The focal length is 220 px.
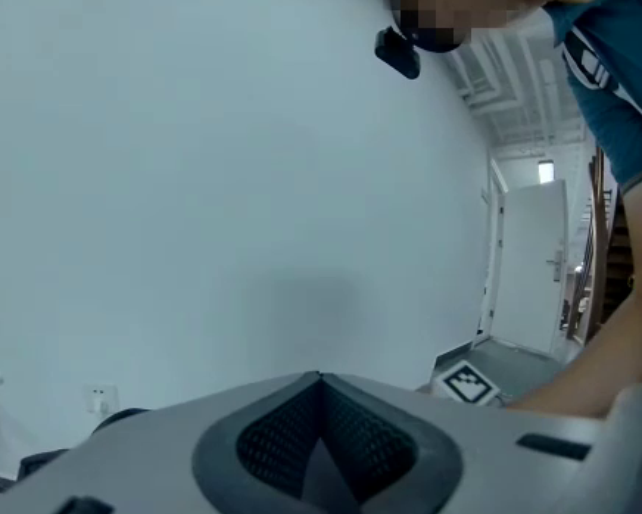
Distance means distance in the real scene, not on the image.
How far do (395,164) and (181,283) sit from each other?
3.125ft

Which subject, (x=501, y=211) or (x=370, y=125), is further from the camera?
(x=501, y=211)

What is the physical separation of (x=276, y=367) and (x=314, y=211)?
50.4cm

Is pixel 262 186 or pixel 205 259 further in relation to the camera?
pixel 262 186

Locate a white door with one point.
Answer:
[532, 265]

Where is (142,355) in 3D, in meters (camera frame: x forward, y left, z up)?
(0.412, 0.422, -0.231)

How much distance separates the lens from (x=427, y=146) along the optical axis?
1137 millimetres

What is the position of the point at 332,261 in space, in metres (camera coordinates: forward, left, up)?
(0.750, -0.037, -0.015)

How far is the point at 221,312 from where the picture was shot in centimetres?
53.5

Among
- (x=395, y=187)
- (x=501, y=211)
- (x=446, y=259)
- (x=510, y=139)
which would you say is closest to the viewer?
(x=395, y=187)

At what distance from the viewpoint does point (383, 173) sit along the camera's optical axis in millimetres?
900

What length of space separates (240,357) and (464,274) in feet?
5.478

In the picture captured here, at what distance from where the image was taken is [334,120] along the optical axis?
0.734 metres

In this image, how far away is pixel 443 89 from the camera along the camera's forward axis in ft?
4.325

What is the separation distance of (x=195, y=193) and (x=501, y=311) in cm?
339.1

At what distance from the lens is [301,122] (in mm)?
653

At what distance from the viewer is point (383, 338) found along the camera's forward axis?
0.952 metres

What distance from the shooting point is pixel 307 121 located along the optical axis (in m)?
0.666
